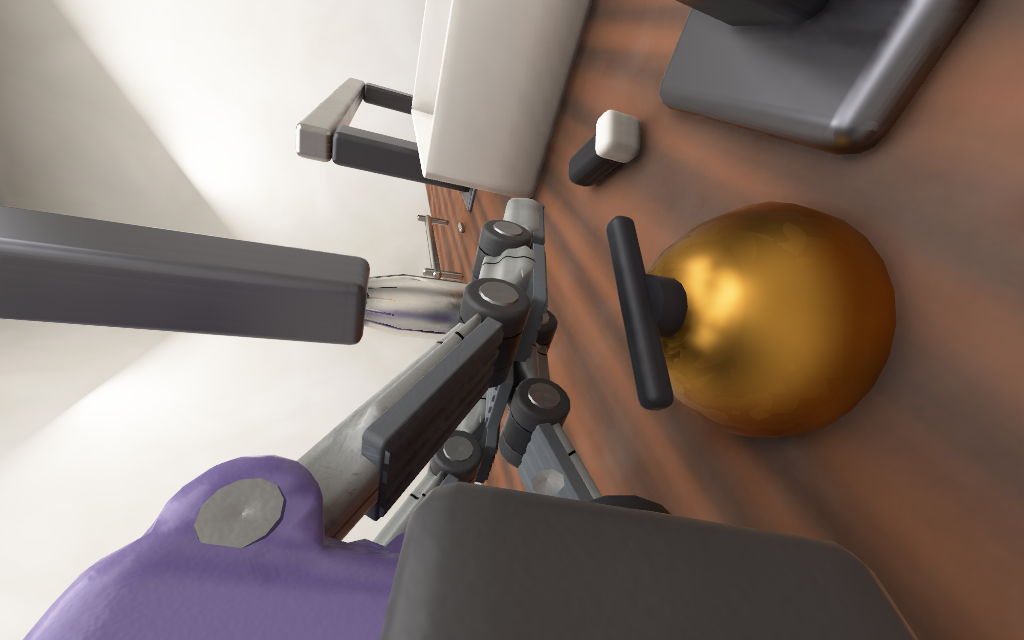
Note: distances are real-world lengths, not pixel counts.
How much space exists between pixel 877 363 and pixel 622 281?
2.48 inches

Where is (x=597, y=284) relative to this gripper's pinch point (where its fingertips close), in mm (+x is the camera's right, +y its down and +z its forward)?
(50, -15, 74)

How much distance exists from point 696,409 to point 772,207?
0.204 feet

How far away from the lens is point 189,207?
1.979 metres

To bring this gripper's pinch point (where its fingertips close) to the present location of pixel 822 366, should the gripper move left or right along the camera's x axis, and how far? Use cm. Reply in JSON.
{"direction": "right", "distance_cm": 7.6}

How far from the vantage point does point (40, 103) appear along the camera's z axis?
1.651 meters

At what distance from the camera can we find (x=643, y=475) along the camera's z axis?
177mm

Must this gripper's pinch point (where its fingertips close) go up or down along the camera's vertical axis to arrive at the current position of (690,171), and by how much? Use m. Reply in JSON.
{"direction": "up", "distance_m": 0.057}

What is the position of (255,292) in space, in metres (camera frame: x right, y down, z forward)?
(-0.080, -0.009, 0.127)

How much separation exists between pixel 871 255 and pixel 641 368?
0.063m

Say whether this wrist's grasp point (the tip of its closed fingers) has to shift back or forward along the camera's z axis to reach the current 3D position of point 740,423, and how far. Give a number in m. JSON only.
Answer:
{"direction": "back", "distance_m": 0.038}

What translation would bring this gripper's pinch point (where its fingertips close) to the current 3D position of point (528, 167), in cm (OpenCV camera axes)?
(1.5, -11.4, 16.3)

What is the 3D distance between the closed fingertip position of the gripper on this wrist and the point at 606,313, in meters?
0.081

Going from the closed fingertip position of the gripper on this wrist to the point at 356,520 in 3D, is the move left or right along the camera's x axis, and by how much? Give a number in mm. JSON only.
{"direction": "left", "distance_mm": 20}

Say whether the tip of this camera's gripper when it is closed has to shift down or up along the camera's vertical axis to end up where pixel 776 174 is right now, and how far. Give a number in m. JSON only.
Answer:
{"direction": "up", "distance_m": 0.042}

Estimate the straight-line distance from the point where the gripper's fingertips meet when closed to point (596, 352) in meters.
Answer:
0.086

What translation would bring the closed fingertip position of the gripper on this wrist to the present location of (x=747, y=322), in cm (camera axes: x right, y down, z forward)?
(6.0, 0.5, -5.4)

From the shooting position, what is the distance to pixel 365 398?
1.672 meters

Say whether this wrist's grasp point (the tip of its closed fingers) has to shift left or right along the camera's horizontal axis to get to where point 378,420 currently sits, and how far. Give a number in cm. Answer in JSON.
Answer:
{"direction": "left", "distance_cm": 1.6}

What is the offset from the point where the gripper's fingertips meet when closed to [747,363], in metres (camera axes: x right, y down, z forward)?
(0.061, 0.016, -0.052)
